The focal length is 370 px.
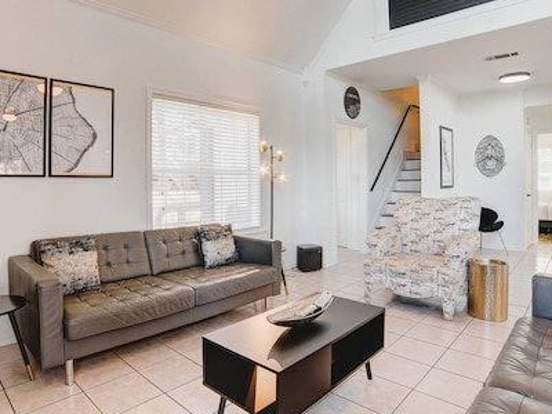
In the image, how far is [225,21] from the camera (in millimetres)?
3895

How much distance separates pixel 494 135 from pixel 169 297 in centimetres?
635

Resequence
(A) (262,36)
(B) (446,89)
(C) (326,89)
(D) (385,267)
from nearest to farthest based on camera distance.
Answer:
(D) (385,267) < (A) (262,36) < (C) (326,89) < (B) (446,89)

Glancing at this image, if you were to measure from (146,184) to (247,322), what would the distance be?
1957mm

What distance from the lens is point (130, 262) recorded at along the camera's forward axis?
125 inches

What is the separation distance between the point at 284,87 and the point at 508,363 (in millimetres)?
4153

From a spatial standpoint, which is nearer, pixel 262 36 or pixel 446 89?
pixel 262 36

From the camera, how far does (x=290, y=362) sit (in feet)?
5.71

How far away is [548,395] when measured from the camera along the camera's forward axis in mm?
1556

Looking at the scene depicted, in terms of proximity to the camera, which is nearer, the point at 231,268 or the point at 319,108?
the point at 231,268

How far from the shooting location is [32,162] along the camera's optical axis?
9.20 feet

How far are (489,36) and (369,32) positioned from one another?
136 centimetres

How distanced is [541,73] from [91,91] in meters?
6.09

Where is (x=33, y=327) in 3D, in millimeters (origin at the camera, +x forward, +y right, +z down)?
(2273, -1539, 757)

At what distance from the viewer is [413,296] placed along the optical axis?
3.58 m

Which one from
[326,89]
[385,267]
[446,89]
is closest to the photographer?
[385,267]

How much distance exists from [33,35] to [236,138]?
2.34 metres

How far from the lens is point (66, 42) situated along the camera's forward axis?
9.65ft

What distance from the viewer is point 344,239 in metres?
6.85

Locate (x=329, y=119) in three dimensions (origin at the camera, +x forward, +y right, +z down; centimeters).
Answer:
(526, 75, -129)

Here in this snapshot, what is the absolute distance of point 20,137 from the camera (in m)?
2.73

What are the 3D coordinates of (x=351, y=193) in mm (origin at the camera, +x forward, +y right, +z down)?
(6618, 1316, -261)

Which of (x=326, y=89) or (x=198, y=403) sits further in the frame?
(x=326, y=89)
